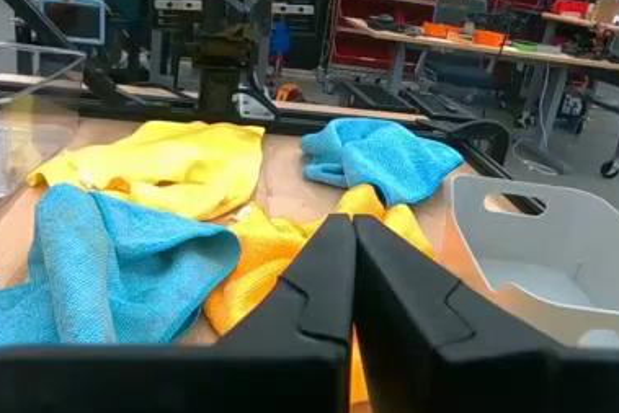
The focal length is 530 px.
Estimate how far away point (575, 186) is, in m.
3.134
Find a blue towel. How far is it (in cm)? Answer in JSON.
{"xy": [365, 150], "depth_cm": 61.3}
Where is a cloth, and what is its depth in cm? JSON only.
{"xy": [180, 167], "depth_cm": 50.3}
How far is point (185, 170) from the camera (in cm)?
50.4
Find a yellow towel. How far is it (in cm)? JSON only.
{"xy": [271, 237], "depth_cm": 39.3}
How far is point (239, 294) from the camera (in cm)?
35.2
